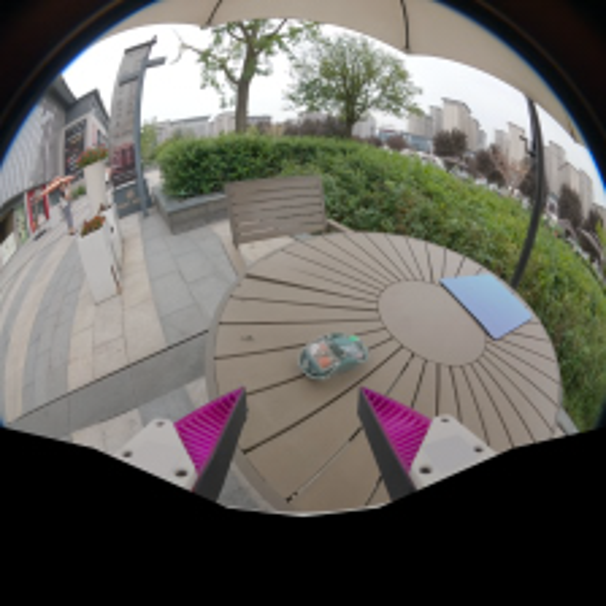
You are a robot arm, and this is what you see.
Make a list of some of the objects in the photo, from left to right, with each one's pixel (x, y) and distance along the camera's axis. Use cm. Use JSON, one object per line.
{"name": "white planter", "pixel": [112, 217], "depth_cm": 194.9}
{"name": "wooden slatted chair", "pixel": [258, 209], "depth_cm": 101.0}
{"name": "green tree", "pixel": [396, 144], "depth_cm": 510.8}
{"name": "blue notebook", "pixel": [485, 298], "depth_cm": 45.2}

